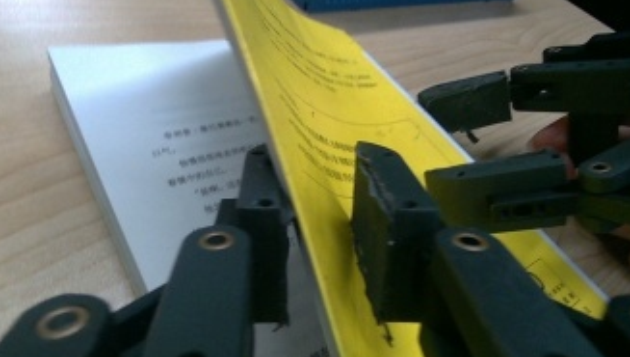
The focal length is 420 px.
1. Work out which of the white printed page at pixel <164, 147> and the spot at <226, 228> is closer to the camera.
The spot at <226, 228>
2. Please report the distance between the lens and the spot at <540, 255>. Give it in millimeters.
~168 mm
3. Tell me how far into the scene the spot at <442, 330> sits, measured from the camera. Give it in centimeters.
~7.5 cm
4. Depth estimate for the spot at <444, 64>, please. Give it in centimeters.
~27.2 cm
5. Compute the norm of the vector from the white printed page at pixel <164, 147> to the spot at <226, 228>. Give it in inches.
~2.8 in
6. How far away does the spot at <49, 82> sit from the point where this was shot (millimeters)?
~159 mm
